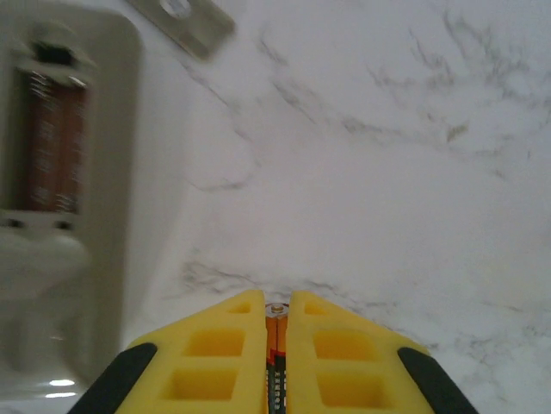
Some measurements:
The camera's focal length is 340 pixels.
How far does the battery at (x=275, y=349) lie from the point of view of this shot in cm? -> 8.6 centimetres
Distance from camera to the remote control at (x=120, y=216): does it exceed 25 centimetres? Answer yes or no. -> no
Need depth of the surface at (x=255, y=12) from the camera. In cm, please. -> 14.9 centimetres
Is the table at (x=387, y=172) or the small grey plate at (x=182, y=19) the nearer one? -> the small grey plate
